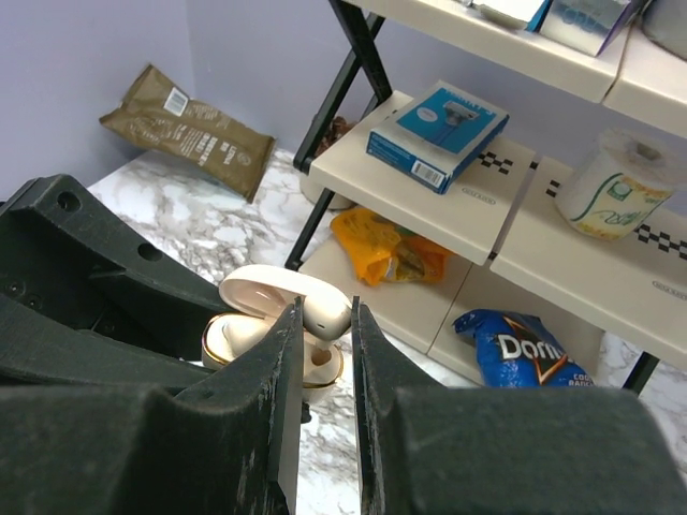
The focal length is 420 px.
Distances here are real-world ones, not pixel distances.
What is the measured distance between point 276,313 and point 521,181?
0.48 metres

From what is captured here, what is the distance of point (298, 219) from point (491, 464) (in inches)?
29.28

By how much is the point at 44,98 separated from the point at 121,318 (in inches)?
25.03

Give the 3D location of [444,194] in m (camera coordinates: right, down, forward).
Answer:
(0.118, -0.078, 0.503)

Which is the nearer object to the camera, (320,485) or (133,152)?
(320,485)

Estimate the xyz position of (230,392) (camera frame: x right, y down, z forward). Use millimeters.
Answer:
(-21, 24, 76)

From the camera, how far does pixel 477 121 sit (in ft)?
1.86

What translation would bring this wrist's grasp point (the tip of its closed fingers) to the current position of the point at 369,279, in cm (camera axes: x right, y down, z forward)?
(4.1, 1.0, 48.0)

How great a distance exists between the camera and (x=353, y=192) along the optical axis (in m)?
0.49

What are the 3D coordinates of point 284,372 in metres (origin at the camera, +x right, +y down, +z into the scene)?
(-0.013, 0.025, 0.091)

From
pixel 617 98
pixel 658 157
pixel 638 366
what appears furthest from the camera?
pixel 638 366

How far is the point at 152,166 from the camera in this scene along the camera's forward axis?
0.79 meters

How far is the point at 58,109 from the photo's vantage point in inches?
25.88

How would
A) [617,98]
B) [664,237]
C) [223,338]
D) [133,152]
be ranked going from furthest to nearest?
[133,152]
[664,237]
[617,98]
[223,338]

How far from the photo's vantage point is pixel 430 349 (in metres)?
0.61

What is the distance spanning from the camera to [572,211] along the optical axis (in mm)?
502

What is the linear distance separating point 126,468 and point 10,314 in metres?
0.12

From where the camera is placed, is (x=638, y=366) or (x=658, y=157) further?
(x=638, y=366)

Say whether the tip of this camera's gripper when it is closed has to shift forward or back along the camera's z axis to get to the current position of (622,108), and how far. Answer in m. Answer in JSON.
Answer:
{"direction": "forward", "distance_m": 0.155}

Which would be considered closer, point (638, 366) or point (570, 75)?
point (570, 75)

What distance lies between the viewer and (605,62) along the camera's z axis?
31.0cm

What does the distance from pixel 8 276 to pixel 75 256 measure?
2.1 cm

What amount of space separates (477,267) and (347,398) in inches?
12.66

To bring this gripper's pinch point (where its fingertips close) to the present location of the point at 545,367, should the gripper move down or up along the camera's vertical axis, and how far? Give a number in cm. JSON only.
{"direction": "down", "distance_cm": 11.7}

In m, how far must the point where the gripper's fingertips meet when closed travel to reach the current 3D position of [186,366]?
0.05

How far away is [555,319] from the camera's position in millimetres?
675

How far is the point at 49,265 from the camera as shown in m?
0.15
